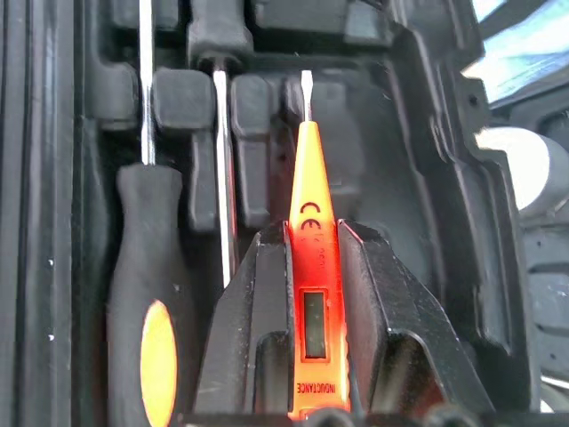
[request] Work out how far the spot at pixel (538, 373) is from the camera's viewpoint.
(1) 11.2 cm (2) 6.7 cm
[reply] (1) 11.2 cm
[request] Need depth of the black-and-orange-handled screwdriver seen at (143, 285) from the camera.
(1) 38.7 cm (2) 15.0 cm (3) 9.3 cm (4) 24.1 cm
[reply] (3) 9.3 cm
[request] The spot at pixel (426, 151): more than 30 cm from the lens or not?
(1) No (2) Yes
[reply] (1) No
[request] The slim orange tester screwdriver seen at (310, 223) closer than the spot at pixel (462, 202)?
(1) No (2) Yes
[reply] (2) Yes
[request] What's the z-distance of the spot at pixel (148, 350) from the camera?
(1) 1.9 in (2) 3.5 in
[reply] (2) 3.5 in
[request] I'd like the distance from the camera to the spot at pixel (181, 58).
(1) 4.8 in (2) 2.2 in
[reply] (1) 4.8 in
